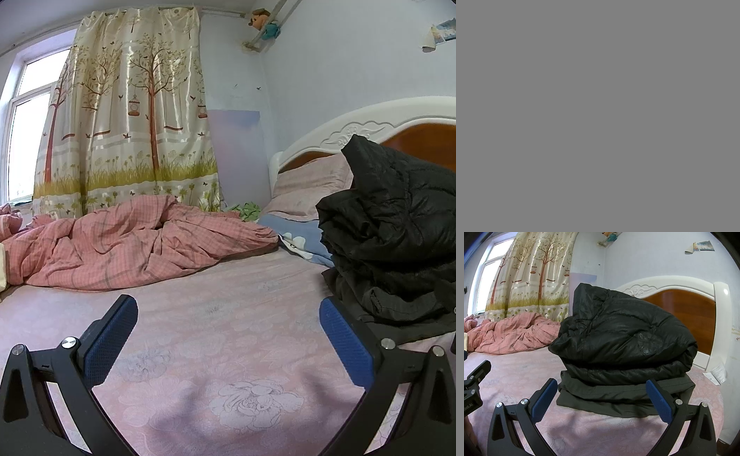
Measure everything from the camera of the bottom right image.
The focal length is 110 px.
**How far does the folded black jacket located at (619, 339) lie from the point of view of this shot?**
~15.5 cm

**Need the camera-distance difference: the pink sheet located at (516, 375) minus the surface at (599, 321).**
~8.7 cm

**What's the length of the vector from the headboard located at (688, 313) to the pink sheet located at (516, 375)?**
~84.8 cm

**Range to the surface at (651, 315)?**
~18.2 cm

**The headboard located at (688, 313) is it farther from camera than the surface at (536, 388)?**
Yep

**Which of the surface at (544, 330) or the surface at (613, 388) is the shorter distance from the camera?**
The surface at (613, 388)

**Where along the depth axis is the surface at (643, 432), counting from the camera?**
~12.8 cm

